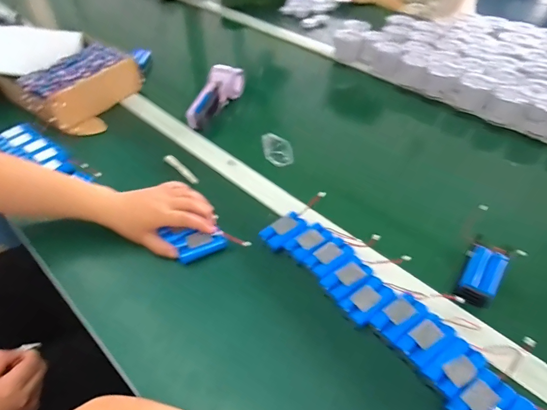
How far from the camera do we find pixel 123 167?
668mm

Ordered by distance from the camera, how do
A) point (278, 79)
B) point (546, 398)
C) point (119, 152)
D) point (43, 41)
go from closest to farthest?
point (546, 398), point (119, 152), point (43, 41), point (278, 79)

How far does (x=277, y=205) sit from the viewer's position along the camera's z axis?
2.132 feet

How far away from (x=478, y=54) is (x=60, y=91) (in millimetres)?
821

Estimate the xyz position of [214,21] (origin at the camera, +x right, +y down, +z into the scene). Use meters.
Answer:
(-0.196, -0.586, 1.225)

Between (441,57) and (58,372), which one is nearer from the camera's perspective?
(58,372)

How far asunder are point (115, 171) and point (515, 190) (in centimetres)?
78.5

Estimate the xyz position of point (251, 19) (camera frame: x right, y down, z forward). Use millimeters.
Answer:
(-67, -512, 1068)

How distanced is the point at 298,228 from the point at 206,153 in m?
0.229

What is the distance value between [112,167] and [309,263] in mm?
414

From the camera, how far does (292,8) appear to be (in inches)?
42.30

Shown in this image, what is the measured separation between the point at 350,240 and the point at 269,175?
1.080 m

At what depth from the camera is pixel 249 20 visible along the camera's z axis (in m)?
1.069

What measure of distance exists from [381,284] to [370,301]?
0.029m

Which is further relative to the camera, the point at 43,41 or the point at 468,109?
the point at 43,41

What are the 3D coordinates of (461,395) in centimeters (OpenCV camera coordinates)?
(18.6, 19.0, 36.3)

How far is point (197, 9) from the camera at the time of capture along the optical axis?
4.028 ft

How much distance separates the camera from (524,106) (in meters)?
0.683

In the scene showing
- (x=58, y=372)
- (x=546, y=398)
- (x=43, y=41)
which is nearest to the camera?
(x=546, y=398)

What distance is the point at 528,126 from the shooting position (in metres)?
0.688

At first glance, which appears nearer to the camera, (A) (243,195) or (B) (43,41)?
(A) (243,195)

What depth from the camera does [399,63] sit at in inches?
31.73

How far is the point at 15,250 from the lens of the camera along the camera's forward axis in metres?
0.687
